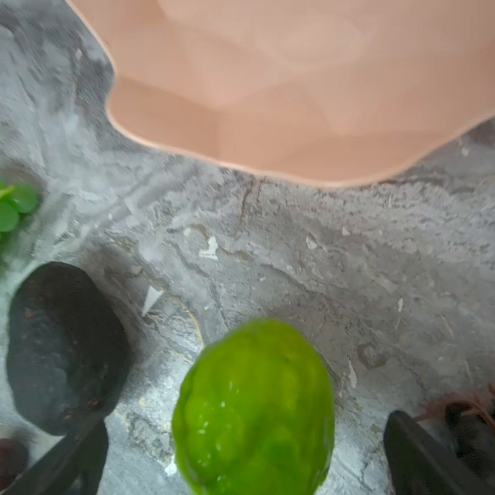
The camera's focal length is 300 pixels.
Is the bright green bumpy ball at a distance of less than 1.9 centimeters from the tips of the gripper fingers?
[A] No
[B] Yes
[B]
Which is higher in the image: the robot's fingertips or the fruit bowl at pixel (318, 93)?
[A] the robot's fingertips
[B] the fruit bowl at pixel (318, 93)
[B]
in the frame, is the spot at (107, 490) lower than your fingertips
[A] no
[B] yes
[B]
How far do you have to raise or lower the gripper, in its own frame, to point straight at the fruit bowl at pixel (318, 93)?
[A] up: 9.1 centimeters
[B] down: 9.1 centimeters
[A]
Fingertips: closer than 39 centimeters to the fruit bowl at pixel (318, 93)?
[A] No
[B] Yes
[B]
